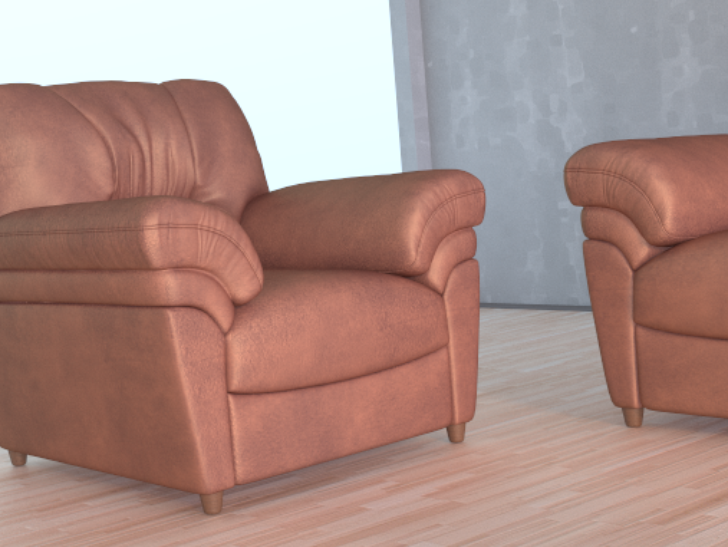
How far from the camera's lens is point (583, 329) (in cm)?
464

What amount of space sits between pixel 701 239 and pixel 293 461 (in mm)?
1004

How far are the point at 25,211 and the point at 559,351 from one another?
206 cm

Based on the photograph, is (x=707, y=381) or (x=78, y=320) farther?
(x=707, y=381)

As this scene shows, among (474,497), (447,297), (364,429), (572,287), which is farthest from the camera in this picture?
(572,287)

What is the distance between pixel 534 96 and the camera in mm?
5243

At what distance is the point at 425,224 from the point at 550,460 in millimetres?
569

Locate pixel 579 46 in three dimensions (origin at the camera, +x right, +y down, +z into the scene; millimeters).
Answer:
(833, -882, 5059)

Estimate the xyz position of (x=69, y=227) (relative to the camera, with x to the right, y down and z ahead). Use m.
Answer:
(-0.58, -0.09, 2.48)

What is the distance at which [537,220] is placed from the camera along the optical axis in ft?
17.4

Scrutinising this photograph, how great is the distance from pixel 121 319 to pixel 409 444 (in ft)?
2.70

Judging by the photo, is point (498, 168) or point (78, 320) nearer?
point (78, 320)

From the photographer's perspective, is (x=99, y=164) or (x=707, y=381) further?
(x=99, y=164)

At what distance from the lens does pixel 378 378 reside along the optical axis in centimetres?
272

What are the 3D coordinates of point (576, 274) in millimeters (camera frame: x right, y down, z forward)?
(847, 7, 5193)

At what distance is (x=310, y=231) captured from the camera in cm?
301

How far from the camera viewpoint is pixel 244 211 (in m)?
3.26

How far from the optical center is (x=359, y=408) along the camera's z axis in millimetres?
2678

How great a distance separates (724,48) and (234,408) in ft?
9.32

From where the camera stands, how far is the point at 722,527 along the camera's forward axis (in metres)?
2.16

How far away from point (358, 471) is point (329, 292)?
0.40m

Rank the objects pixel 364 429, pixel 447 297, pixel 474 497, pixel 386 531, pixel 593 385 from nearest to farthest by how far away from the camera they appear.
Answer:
pixel 386 531 < pixel 474 497 < pixel 364 429 < pixel 447 297 < pixel 593 385

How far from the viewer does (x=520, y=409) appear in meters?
3.27
